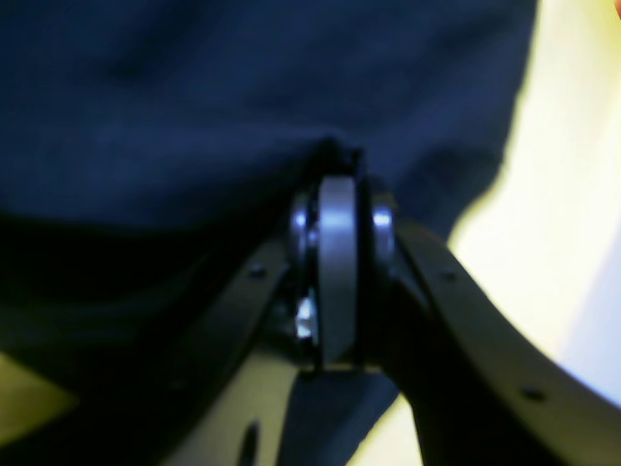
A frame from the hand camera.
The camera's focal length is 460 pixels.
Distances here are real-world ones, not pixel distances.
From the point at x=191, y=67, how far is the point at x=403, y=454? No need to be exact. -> roughly 0.26 m
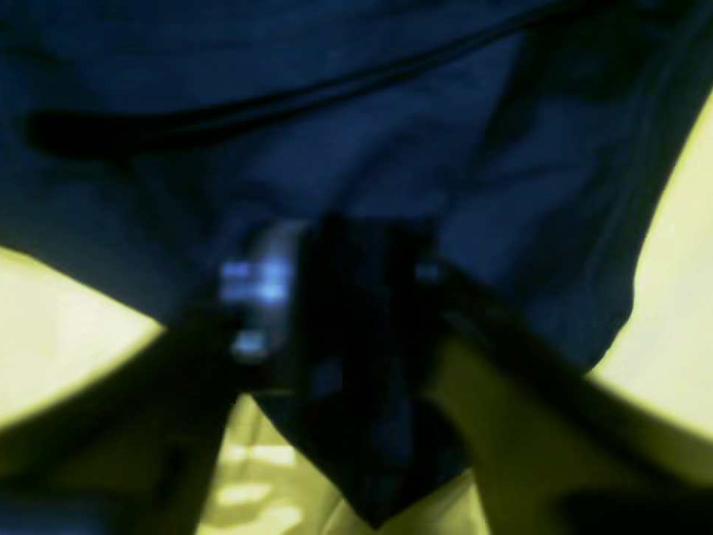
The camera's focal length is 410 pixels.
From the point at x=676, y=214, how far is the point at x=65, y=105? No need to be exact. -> roughly 0.23 m
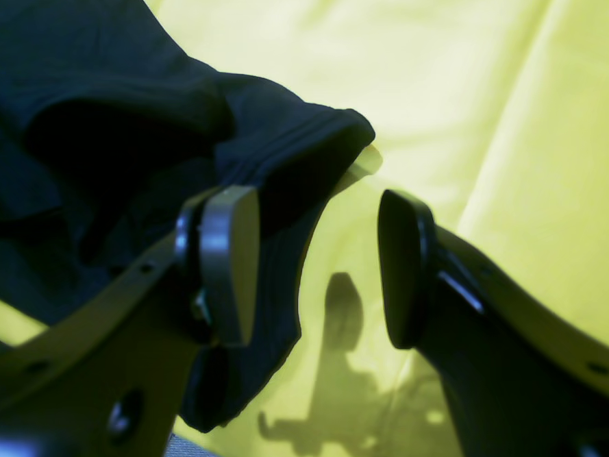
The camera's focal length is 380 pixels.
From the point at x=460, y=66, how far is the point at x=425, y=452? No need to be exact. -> roughly 0.25 m
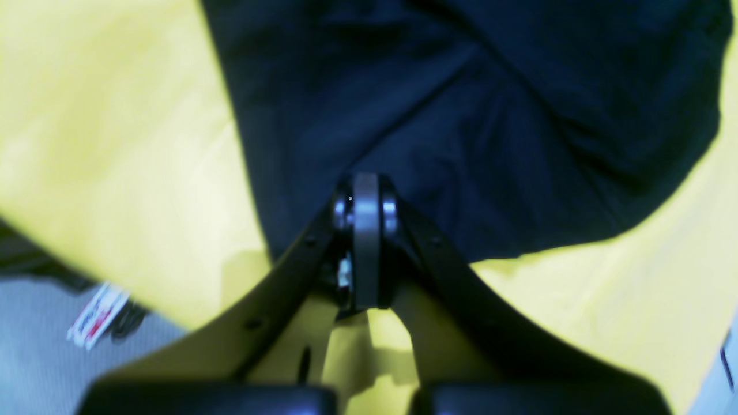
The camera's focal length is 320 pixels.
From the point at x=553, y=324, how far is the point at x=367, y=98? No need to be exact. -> roughly 0.21 m
